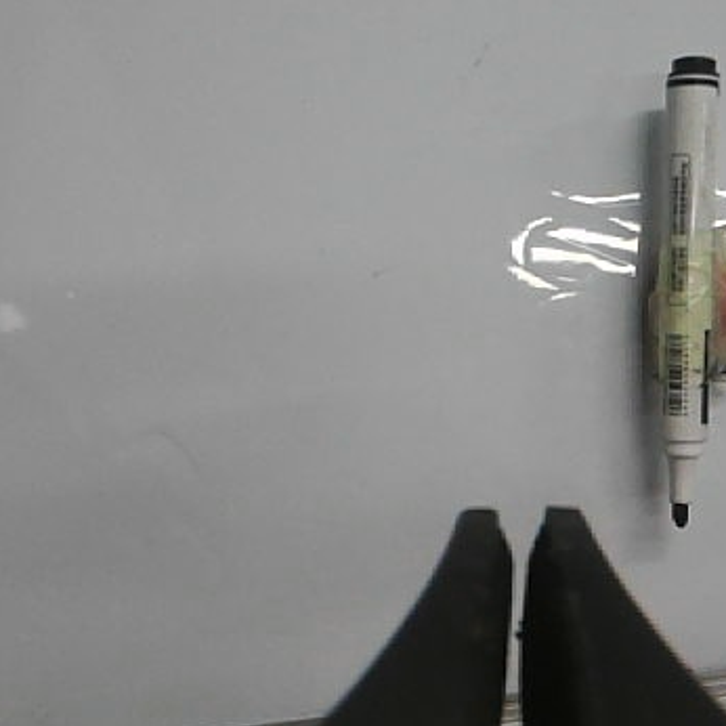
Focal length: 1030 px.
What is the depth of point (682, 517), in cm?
31.4
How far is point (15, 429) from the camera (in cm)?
31.0
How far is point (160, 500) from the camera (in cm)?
31.5
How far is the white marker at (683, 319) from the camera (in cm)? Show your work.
Real size ~ 13.9 cm
Edges: (680, 525), (689, 57)
Size in the image = sqrt((689 - 680)**2 + (525 - 57)**2) = 468 px
Distance = focal length * real size / size in the image = 1030 * 13.9 / 468 = 30.6 cm
